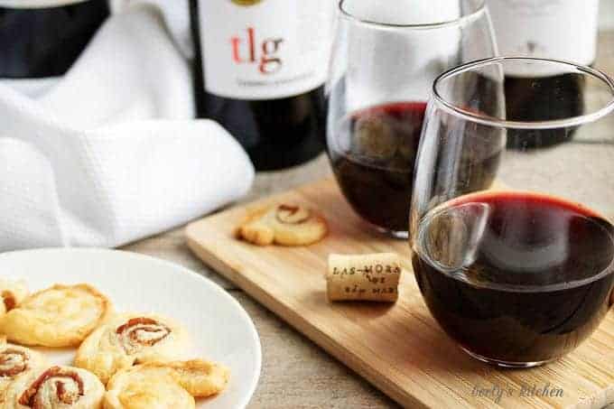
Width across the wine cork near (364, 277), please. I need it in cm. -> approximately 2.5 centimeters
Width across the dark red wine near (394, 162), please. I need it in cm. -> approximately 9.8 centimeters
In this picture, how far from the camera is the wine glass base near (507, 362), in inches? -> approximately 30.5 inches
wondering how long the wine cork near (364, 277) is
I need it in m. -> approximately 0.040 meters
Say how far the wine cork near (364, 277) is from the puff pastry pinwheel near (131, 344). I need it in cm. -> approximately 13.5 centimeters
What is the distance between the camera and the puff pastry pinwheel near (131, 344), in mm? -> approximately 777 millimeters
